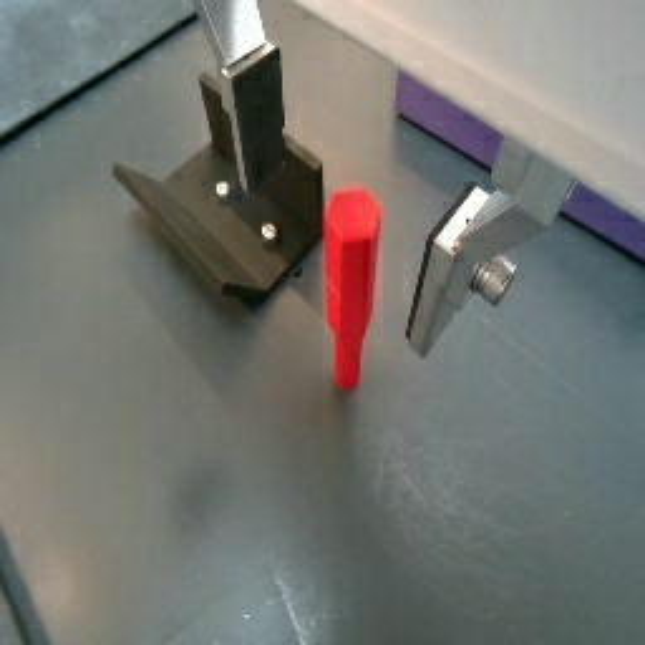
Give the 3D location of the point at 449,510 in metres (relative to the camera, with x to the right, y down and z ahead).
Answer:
(0.068, 0.072, 0.199)

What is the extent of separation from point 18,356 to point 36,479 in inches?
2.75

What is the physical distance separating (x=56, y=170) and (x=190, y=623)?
293 millimetres

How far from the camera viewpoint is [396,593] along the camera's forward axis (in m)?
0.185

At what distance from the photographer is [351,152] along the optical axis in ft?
1.042

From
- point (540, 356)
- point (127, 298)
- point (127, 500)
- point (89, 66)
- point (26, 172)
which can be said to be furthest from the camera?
point (89, 66)

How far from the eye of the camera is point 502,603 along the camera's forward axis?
18.1 cm

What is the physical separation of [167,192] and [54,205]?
0.317ft

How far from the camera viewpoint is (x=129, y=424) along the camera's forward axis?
226 mm

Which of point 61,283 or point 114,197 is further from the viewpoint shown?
point 114,197

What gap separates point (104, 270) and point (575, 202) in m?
0.329

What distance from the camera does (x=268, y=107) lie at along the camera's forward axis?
0.487ft

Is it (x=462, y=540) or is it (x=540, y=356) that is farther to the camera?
(x=540, y=356)

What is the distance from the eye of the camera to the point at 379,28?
0.083 meters

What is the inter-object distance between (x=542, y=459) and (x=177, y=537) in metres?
0.194

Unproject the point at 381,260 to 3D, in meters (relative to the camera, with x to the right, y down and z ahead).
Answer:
(0.045, -0.032, 0.269)

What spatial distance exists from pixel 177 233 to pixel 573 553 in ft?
0.811

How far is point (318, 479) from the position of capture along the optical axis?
8.22 inches

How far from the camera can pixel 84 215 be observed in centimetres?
30.1

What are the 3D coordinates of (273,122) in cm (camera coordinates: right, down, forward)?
(-1.6, -5.9, 15.3)

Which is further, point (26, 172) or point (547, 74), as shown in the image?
point (26, 172)

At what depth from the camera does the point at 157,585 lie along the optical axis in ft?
0.623

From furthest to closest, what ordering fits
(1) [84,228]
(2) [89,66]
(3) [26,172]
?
(2) [89,66] > (3) [26,172] > (1) [84,228]
